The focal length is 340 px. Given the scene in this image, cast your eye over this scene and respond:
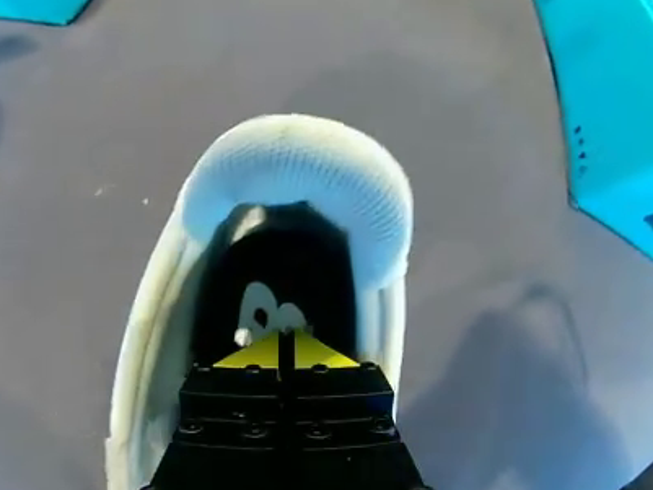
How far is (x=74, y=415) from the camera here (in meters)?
0.127

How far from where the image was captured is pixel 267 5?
0.615 feet

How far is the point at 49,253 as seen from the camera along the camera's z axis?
0.442 feet

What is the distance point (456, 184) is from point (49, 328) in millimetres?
247

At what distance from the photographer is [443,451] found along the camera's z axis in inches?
6.98

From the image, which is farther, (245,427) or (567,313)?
(567,313)

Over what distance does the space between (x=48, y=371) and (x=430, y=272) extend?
0.709ft

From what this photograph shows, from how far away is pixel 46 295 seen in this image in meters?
0.131

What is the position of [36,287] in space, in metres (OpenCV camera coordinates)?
(-0.148, 0.028, 0.130)

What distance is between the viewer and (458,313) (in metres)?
0.191

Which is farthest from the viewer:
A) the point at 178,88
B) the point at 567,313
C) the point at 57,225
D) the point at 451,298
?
the point at 567,313

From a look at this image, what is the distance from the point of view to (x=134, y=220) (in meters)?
0.150

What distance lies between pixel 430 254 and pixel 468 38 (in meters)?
0.190

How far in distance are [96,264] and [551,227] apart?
298 mm

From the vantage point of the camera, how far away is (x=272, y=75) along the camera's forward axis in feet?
0.592

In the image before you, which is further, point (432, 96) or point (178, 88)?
point (432, 96)

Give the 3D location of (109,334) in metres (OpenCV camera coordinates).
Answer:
(-0.103, 0.047, 0.140)

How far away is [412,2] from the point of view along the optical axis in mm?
223

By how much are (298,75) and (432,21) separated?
136 millimetres

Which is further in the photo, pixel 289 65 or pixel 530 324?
pixel 530 324

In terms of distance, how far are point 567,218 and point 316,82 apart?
8.81 inches

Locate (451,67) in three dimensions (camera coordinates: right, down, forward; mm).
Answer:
(97, -128, 220)

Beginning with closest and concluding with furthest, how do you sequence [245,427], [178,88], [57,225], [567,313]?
[245,427] < [57,225] < [178,88] < [567,313]
